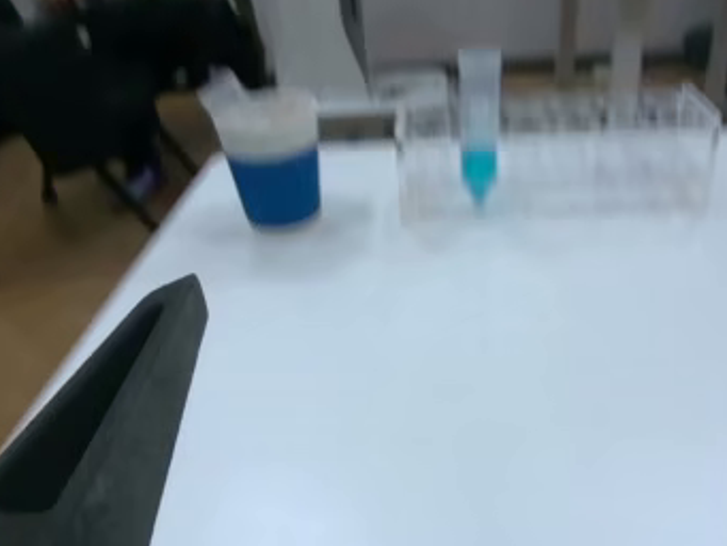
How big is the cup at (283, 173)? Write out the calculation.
Real span ~ 10.8 cm
Endpoints: (258, 92), (299, 222)
Span in pixels = sqrt((299 - 258)**2 + (222 - 92)**2) = 136 px
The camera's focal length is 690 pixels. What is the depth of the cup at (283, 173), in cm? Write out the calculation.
Distance = focal length * real span / span in pixels = 690 * 10.8 / 136 = 54.8 cm
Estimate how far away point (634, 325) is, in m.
0.416
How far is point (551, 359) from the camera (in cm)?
39.4
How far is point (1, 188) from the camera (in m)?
2.537
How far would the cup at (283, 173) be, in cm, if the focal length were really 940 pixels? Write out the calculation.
Distance = focal length * real span / span in pixels = 940 * 10.8 / 136 = 74.6 cm
